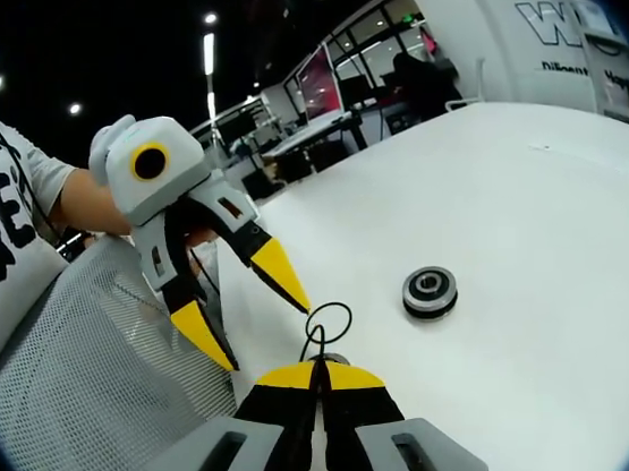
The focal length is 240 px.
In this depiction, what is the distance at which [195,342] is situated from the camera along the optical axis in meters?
0.113

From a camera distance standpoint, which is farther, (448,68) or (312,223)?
(448,68)

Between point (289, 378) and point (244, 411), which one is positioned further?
point (289, 378)

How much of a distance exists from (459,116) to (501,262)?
28.05 inches

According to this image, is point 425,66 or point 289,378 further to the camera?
point 425,66

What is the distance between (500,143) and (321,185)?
39.3cm

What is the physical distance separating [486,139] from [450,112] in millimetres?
452

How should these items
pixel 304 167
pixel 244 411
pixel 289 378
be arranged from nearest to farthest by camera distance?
pixel 244 411 < pixel 289 378 < pixel 304 167

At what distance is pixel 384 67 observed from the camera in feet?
9.816

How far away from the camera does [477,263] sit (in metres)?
0.168

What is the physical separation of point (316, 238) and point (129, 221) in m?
0.230

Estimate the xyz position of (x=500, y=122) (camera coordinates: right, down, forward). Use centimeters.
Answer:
(48.4, -30.2, 43.8)

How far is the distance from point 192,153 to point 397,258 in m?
0.197

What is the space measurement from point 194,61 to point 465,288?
3807 millimetres

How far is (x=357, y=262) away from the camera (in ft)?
0.793

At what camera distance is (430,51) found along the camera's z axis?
5.641ft

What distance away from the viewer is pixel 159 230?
0.147 metres

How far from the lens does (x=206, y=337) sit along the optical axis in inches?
4.52

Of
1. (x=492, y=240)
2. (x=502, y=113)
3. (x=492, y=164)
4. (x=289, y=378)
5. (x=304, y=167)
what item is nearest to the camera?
(x=289, y=378)

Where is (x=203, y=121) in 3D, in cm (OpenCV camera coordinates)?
(-235.7, -242.9, 429.9)

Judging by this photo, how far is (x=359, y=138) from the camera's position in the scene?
0.747m

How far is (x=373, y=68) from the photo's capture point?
3188 millimetres

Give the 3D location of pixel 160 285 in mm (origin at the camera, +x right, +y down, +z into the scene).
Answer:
(-98, 31, 127)
